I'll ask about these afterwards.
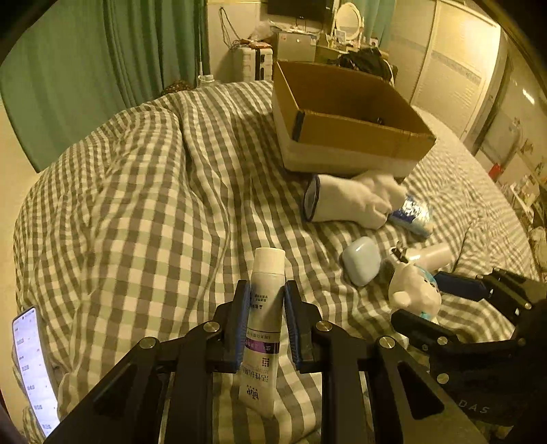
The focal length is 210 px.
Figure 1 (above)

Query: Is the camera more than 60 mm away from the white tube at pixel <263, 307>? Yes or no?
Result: yes
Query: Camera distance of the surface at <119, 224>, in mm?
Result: 135
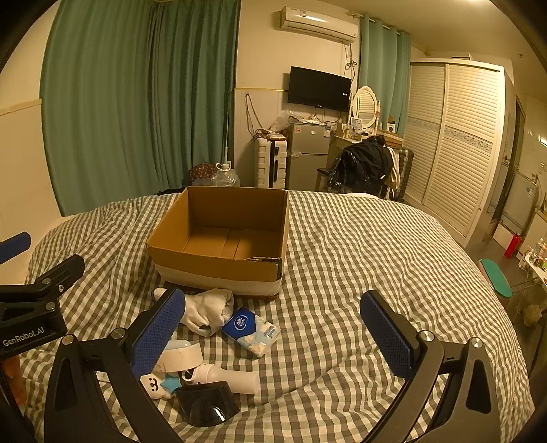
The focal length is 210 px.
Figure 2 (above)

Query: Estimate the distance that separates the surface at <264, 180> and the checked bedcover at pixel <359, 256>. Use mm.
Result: 1652
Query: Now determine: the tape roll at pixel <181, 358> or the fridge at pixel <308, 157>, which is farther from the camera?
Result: fridge
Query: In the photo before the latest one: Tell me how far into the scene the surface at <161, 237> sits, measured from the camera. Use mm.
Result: 148
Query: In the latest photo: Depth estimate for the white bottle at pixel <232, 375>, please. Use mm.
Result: 214
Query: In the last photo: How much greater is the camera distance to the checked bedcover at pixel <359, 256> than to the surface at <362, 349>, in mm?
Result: 186
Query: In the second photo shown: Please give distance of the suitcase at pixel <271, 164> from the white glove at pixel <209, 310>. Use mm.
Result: 1780
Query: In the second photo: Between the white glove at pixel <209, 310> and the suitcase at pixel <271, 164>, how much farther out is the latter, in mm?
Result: 1626
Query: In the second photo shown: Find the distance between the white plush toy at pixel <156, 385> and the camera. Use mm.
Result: 176
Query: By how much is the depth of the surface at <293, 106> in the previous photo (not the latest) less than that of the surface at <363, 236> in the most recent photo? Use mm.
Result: 325
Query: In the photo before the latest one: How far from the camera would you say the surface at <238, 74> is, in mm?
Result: 1469
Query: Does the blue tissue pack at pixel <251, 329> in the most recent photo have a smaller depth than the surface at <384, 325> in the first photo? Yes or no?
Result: no
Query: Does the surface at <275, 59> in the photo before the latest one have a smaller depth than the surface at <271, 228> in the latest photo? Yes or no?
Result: no
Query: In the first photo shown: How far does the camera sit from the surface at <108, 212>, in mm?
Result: 141
